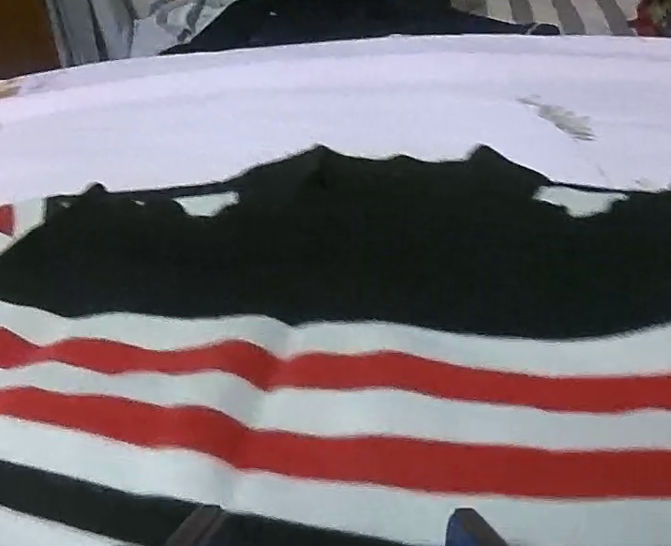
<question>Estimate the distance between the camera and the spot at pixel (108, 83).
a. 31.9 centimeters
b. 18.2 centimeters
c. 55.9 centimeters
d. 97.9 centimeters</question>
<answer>c</answer>
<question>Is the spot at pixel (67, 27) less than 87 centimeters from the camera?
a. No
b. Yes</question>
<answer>a</answer>
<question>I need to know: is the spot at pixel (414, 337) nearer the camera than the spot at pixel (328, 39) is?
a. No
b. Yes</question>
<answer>b</answer>
